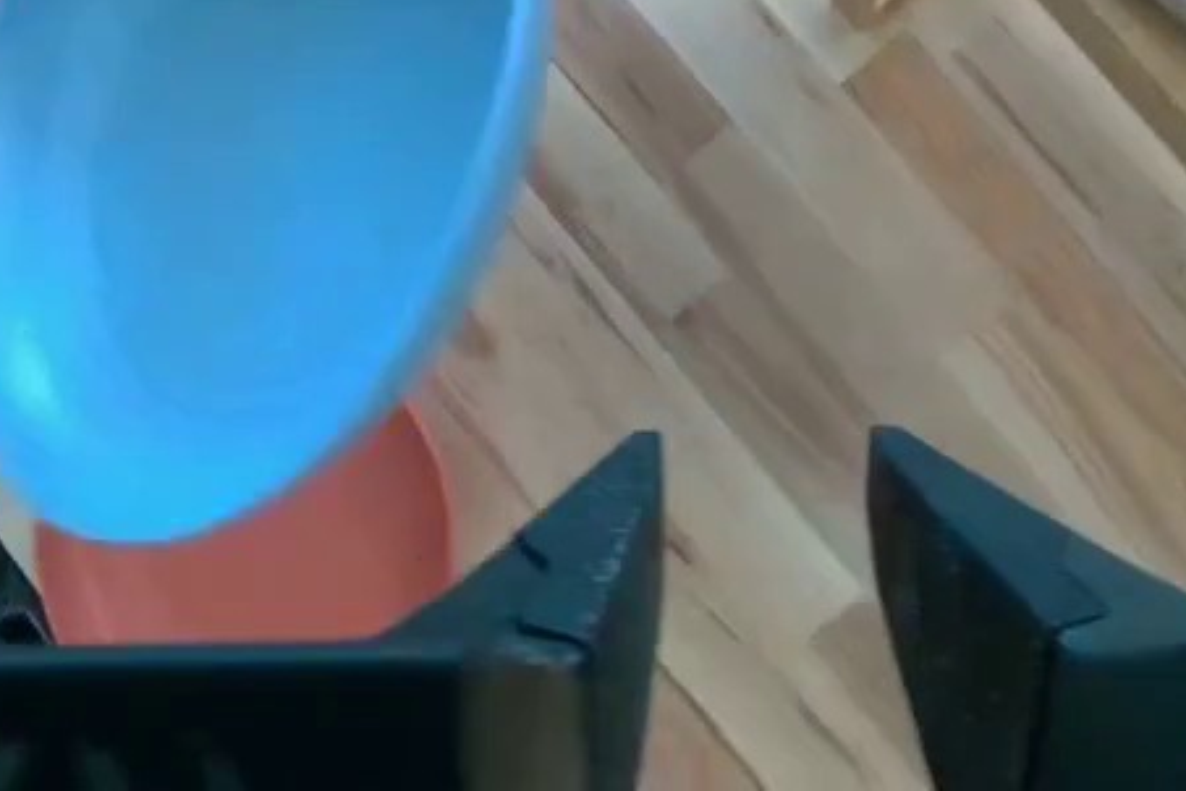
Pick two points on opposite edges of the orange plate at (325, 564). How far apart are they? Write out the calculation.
True size ~ 19.8 cm
Edges: (52, 628), (446, 502)
Apparent size = sqrt((446 - 52)**2 + (628 - 502)**2) = 414 px
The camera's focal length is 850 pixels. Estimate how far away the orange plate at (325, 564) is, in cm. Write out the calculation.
Depth = focal length * true size / apparent size = 850 * 19.8 / 414 = 40.7 cm
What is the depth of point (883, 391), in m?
0.366
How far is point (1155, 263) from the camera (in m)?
0.354
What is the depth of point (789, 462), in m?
0.371
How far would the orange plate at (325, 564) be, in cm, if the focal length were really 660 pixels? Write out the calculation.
Depth = focal length * true size / apparent size = 660 * 19.8 / 414 = 31.6 cm
